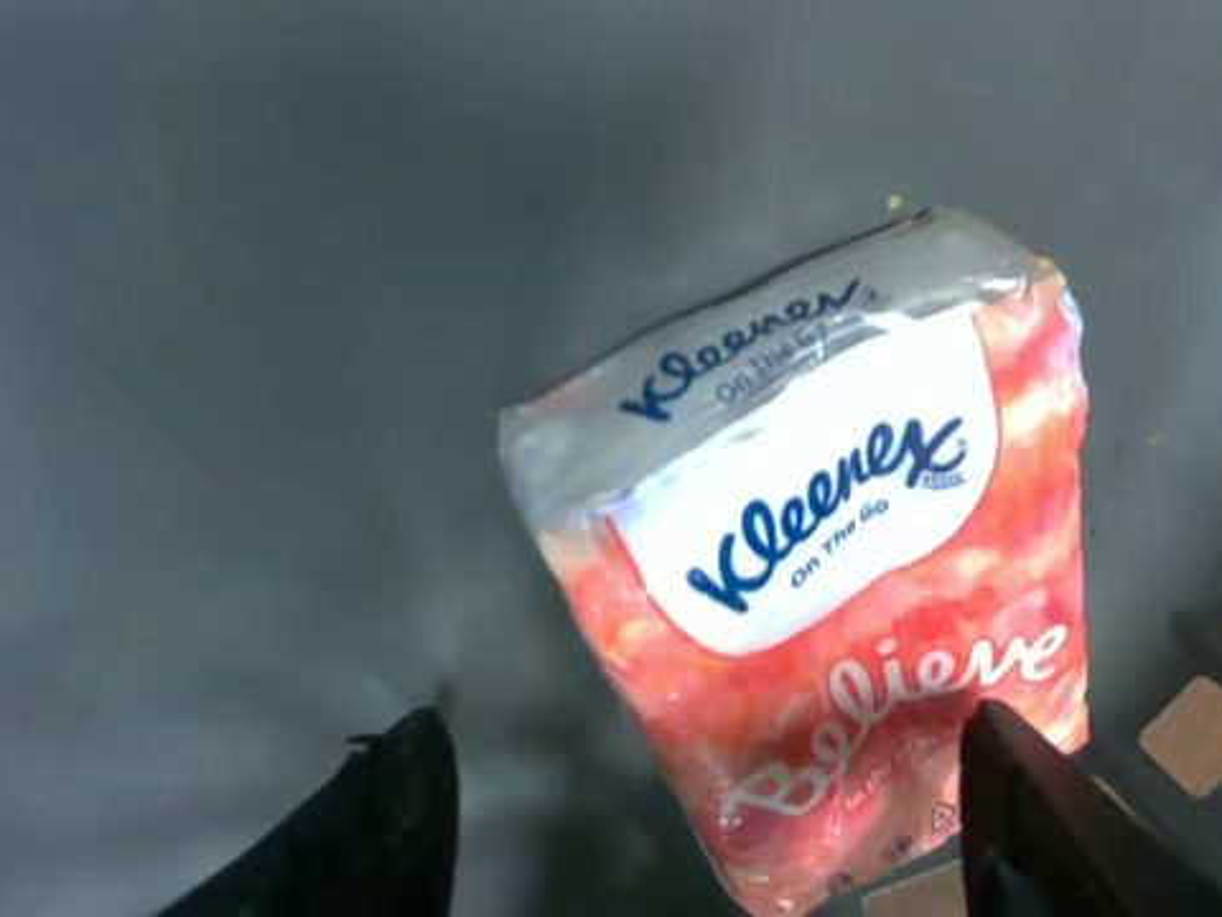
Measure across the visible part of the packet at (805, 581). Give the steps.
Physical size ≈ 5.2 cm
Edges: (612, 680), (1077, 443)
Size in pixels = √((1077 - 612)² + (680 - 443)²) = 522 px
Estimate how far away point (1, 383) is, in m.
0.07
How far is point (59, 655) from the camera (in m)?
0.08
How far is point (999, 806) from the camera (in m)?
0.09
